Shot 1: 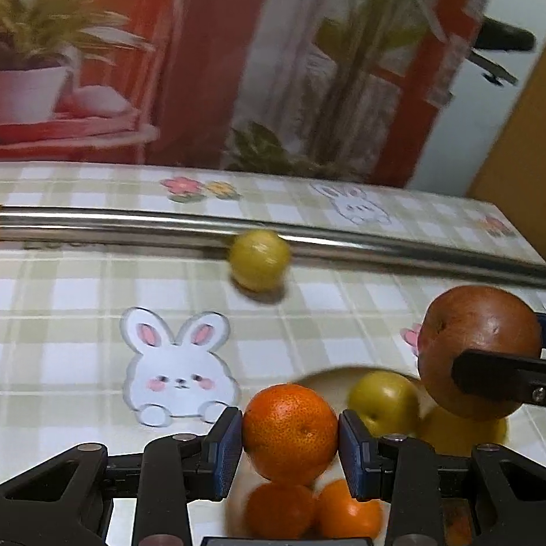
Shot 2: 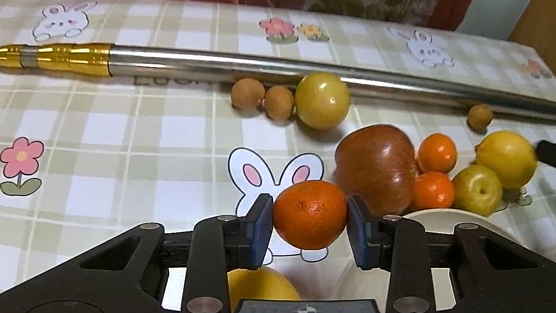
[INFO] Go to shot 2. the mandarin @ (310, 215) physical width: 0.03 m
